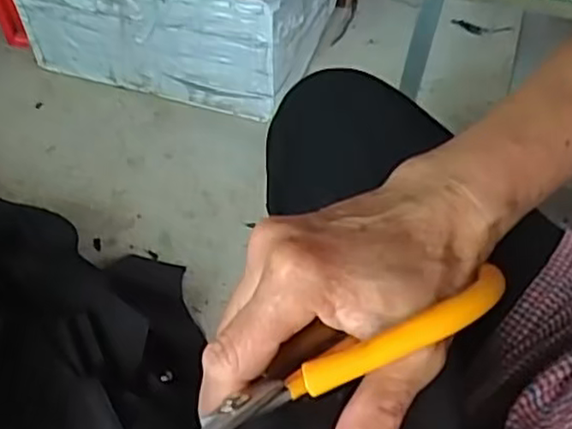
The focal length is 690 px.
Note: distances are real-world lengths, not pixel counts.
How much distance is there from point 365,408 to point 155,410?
575 mm

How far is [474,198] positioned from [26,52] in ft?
3.60

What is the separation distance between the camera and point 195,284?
939 millimetres

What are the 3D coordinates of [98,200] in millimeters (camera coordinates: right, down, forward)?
(-283, -21, 1023)

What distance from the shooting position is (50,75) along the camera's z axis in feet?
3.91

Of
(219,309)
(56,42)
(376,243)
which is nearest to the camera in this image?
(376,243)

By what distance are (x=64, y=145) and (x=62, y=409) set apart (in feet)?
1.66

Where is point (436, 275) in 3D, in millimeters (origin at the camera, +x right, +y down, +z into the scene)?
(56, 23, 259)

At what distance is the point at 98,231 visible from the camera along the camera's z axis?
997mm

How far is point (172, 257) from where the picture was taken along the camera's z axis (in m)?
0.98

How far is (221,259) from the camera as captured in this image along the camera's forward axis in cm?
99.0

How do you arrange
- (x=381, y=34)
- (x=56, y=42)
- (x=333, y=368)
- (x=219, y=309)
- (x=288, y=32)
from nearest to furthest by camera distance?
1. (x=333, y=368)
2. (x=219, y=309)
3. (x=288, y=32)
4. (x=56, y=42)
5. (x=381, y=34)

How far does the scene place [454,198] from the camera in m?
0.28

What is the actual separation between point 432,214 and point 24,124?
100.1 cm

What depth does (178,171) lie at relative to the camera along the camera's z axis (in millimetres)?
1070

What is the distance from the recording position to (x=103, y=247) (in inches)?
38.73

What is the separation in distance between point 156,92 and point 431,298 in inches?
38.44

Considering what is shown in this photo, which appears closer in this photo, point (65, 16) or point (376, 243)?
point (376, 243)

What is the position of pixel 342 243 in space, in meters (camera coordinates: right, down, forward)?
(0.021, 0.011, 0.256)

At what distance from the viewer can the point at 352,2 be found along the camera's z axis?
1329mm

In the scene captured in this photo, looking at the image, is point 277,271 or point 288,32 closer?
point 277,271

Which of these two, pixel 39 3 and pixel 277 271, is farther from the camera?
pixel 39 3

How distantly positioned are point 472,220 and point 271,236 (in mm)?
82
